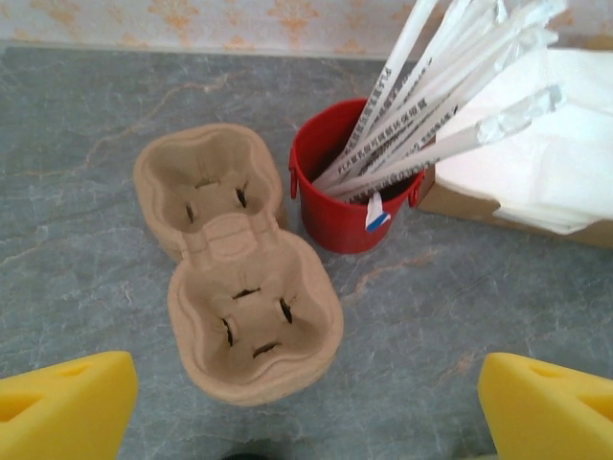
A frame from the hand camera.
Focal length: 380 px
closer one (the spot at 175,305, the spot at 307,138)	the spot at 175,305
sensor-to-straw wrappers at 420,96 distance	10.0in
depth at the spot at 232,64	18.0in
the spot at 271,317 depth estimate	11.0in
